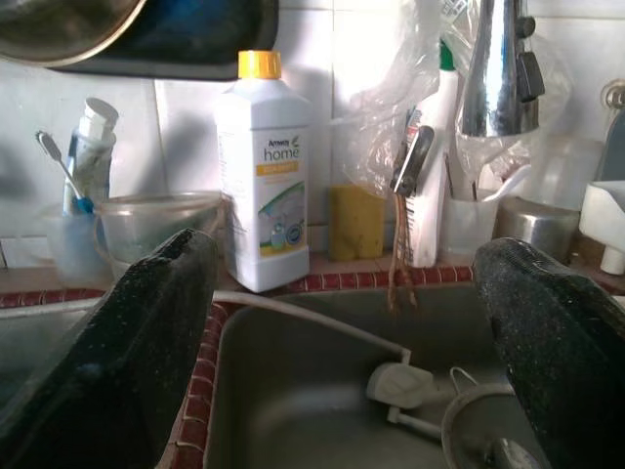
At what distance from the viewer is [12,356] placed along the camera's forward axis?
39.1 cm

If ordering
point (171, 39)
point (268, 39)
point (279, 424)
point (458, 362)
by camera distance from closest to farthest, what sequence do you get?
point (171, 39) → point (268, 39) → point (279, 424) → point (458, 362)

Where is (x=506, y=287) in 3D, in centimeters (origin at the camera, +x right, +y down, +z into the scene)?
(4.2, 1.3, 8.6)

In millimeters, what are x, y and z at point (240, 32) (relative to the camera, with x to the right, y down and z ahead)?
(-68, -183, 368)

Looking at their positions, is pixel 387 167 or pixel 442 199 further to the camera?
pixel 442 199

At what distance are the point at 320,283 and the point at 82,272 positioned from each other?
0.811ft

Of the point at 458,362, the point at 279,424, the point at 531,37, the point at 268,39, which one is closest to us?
the point at 531,37

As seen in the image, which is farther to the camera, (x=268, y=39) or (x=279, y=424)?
(x=279, y=424)

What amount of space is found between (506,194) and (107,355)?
468mm

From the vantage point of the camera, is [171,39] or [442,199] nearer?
[171,39]

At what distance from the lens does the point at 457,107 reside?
39.4cm

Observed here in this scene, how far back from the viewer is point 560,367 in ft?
0.225

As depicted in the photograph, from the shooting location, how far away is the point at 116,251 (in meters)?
0.352

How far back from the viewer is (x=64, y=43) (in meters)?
0.340

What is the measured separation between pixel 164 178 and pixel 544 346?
1.434ft

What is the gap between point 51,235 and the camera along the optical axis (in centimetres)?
39.0

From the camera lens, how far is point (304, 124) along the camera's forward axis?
1.219 ft

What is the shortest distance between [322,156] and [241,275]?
168 millimetres

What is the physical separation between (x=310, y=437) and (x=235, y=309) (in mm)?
167

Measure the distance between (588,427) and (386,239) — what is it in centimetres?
42.8

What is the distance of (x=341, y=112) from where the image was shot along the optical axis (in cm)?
45.0

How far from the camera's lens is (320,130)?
45.3cm

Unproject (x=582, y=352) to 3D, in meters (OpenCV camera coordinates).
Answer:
(0.044, 0.020, 0.063)
